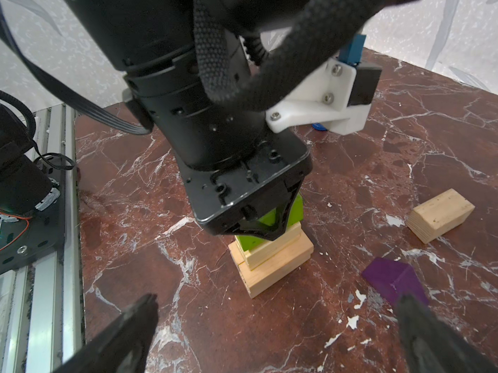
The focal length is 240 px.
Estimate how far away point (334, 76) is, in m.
0.159
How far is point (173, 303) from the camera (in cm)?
24.8
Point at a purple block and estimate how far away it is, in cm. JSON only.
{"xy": [390, 276], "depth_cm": 22.4}
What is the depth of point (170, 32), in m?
0.087
